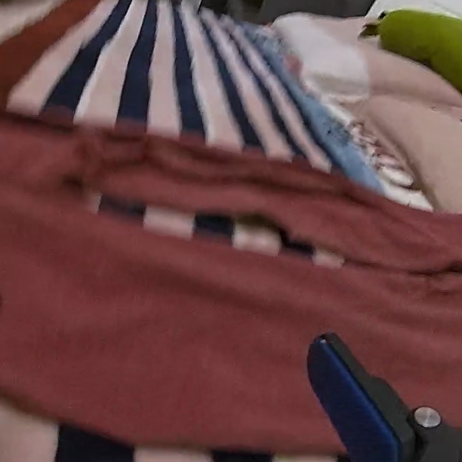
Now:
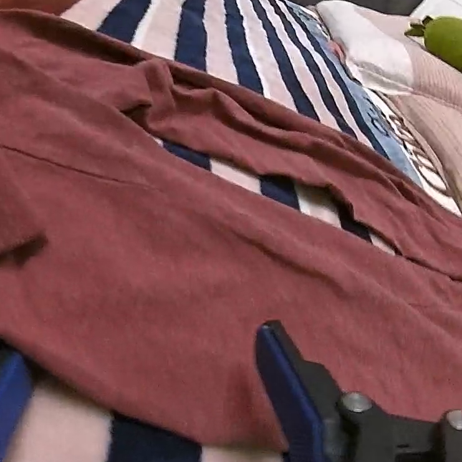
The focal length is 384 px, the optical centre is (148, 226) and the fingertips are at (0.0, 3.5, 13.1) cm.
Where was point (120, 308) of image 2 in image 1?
[62, 344]
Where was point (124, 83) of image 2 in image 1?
[58, 161]
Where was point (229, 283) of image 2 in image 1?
[157, 316]
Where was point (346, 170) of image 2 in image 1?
[286, 192]
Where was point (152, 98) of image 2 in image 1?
[82, 170]
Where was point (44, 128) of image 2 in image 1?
out of view
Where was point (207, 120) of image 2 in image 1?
[143, 173]
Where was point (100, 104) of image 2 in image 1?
[37, 183]
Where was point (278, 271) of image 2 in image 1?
[202, 300]
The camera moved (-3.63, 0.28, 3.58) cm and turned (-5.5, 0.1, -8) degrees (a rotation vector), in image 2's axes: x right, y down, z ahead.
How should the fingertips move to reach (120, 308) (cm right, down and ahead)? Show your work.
In image 1: (62, 344)
Lens distortion: too large to triangulate
Depth ≈ 12.8 cm
Right of the camera = (x - centre x) * depth / focal length = (120 - 148) * 12.8 / 384 = -0.9 cm
Down from the camera = (y - centre y) * depth / focal length = (308 - 226) * 12.8 / 384 = 2.7 cm
Offset = (right, down, depth) - fingertips = (-0.9, 2.7, 12.8) - (0.0, 3.5, 13.1) = (-0.9, -0.8, -0.3) cm
Between the fingers? yes
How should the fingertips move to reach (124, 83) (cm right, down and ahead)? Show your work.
In image 1: (58, 161)
Lens distortion: small
Corrected for the turn = (58, 161) rotated by (5.5, -0.1, 8) degrees = (68, 110)
Parallax in x = 68 - 124 = -56 px
Pixels from centre = 68 - 148 = -80 px
Depth = (focal length * move right - pixels from centre * move ahead) / parallax = (384 * (-3.63) - (-80) * 3.58) / (-56) = (-1393.92 - (-286.4)) / (-56) = -1107.52 / (-56) = 19.8 cm
Right of the camera ≈ -1.3 cm
Down from the camera ≈ -7.8 cm
Offset = (right, down, depth) - fingertips = (-1.3, -7.8, 19.8) - (0.0, 3.5, 13.1) = (-1.3, -11.3, 6.7) cm
Between the fingers? no
